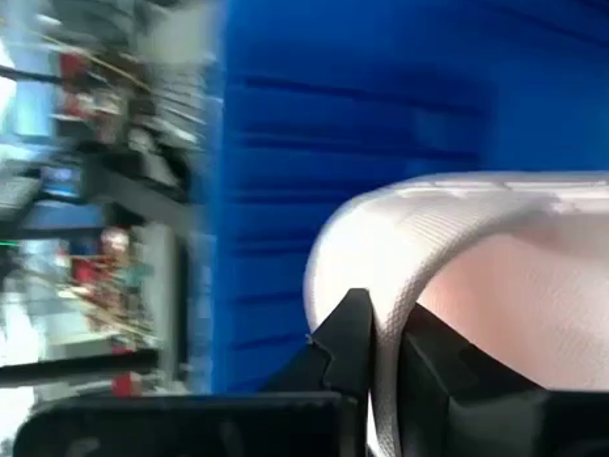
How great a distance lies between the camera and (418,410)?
0.227 ft

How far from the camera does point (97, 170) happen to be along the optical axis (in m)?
0.596

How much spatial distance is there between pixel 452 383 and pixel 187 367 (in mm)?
915

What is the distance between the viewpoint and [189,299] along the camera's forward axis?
82.8cm

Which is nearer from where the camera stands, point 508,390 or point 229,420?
point 229,420

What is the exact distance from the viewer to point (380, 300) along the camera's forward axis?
90mm

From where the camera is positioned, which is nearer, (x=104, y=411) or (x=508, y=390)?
(x=104, y=411)

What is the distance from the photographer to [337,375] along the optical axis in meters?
0.062

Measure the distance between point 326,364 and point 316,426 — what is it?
0.031 m

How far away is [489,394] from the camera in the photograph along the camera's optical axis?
0.181 ft

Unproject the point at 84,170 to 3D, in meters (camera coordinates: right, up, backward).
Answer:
(-0.299, 0.079, -0.599)

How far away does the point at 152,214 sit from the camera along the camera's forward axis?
0.575 meters

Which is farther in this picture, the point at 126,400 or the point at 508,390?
the point at 508,390

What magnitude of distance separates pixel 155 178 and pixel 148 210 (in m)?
0.042

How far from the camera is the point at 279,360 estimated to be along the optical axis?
21.9cm

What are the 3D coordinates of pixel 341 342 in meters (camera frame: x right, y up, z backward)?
(0.006, -0.020, -0.073)

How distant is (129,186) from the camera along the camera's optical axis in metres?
0.581

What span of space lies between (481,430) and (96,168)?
633mm

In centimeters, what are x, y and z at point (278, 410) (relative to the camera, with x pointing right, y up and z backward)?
(-0.2, -1.5, -3.5)

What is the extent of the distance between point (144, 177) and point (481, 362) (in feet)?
1.875

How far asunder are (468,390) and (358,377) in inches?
0.61
